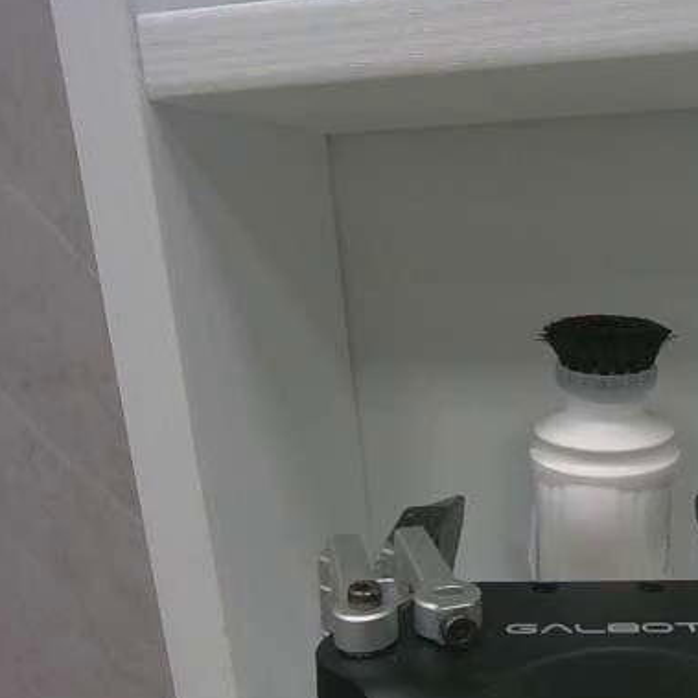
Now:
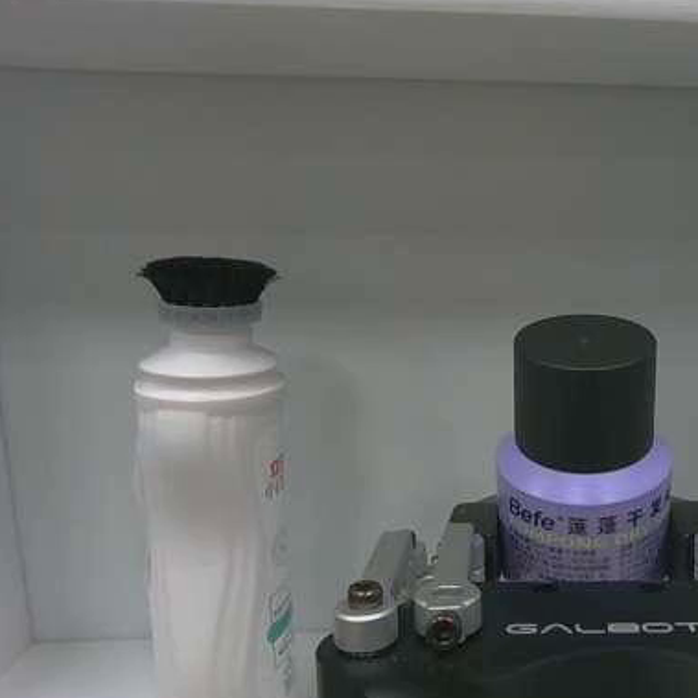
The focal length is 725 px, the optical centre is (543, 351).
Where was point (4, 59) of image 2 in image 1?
[381, 126]
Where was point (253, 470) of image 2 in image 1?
[642, 543]
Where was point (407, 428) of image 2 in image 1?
out of view
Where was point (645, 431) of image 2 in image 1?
out of view
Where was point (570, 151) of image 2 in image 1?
out of view
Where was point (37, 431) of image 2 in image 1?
[391, 481]
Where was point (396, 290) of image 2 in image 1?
out of view
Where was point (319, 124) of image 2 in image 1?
[671, 163]
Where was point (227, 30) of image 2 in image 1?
[640, 79]
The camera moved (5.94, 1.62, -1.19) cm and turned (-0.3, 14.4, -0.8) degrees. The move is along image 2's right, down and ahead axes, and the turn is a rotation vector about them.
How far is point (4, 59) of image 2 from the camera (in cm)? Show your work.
In image 1: (381, 126)
Lens distortion: too large to triangulate
Depth ≈ 21.7 cm
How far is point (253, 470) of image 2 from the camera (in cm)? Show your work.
In image 1: (642, 543)
Lens distortion: small
Without the rotation = (642, 543) rotated by (0.3, -14.4, 0.8) degrees = (456, 539)
Parallax in x = 456 − 253 = 203 px
Pixels from centre = 456 − 543 = -87 px
Depth = (focal length × move right − pixels from centre × move ahead) / parallax = (725 × 5.94 − (-87) × (-1.19)) / 203 = (4306.5 − 103.53) / 203 = 4202.97 / 203 = 20.7 cm
